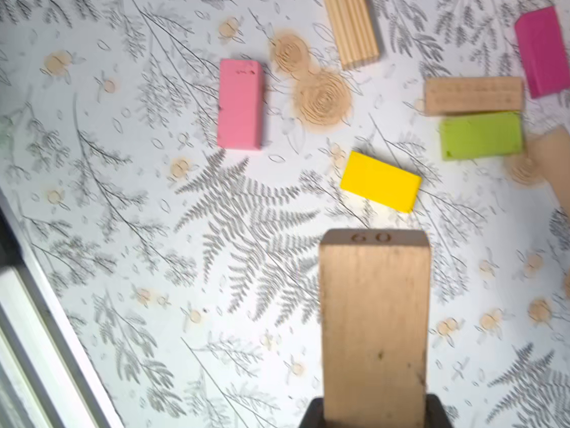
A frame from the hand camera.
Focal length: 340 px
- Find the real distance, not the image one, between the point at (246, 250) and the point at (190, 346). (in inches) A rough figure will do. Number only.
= 3
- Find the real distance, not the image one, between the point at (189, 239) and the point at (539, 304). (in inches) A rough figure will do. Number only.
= 11
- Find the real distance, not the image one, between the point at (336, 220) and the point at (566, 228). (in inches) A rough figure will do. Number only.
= 7
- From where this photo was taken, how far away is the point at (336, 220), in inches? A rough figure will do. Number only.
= 11
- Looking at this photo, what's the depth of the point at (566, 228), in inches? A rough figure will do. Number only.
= 9
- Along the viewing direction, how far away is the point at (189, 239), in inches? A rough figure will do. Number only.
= 11
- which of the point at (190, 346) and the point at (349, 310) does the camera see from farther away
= point at (190, 346)
